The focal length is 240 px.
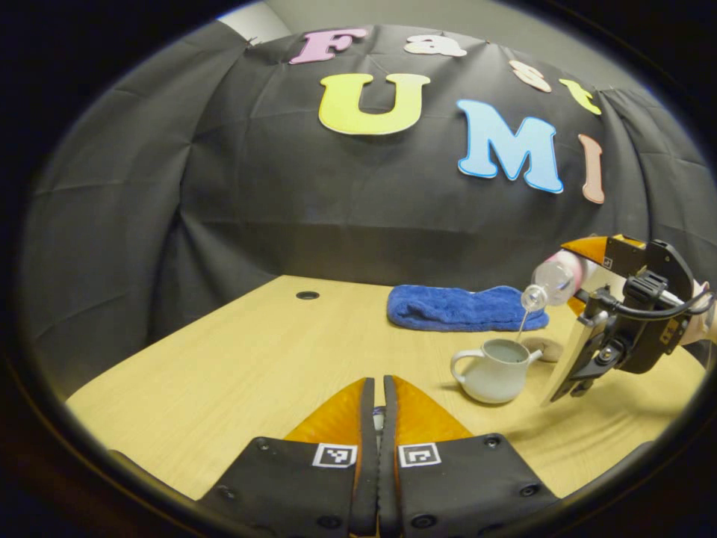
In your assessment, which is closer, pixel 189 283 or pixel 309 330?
pixel 309 330

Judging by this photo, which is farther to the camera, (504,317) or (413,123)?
(413,123)

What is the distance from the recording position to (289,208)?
65.7cm

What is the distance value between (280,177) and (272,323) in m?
0.474

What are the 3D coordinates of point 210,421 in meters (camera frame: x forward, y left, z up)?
(0.166, 0.162, -0.181)

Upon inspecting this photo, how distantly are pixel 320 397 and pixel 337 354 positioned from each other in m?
0.104

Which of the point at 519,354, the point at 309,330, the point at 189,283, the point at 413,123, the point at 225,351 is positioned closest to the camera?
the point at 519,354

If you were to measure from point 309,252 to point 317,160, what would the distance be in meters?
0.314

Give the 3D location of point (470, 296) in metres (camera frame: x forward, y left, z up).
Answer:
(0.528, -0.269, -0.074)

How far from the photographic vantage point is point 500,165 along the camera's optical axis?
0.569 metres

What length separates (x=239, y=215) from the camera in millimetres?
663

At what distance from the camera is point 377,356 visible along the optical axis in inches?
13.53

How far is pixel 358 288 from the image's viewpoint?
2.205 feet

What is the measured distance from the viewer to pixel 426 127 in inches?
22.80

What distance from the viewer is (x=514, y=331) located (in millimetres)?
415

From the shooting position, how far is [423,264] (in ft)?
2.220

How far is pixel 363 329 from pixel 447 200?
46.3 cm
